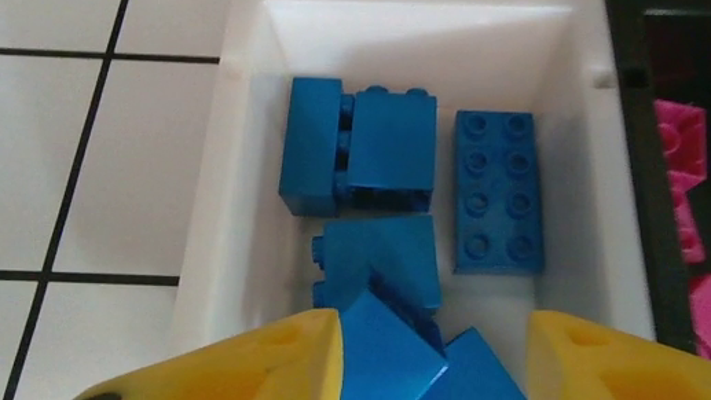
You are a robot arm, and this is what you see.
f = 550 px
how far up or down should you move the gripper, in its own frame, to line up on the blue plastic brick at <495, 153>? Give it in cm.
down 2.8
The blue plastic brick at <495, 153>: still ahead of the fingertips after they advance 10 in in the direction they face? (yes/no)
No
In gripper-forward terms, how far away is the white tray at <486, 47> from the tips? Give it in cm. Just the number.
11.7
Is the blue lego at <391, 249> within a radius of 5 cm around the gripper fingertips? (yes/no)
No
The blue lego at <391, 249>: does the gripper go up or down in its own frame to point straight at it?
down
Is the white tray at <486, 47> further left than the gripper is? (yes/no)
No
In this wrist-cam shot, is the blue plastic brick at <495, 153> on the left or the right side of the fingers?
right
